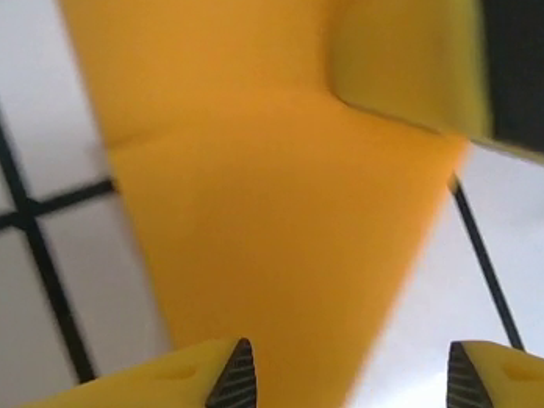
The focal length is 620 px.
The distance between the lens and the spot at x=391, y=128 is 6.2in.
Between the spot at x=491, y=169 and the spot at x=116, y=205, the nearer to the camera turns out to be the spot at x=116, y=205.
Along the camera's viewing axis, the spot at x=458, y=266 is 6.4in out.
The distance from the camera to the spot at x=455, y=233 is 6.4in.
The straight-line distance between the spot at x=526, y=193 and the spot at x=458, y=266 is 1.3in.
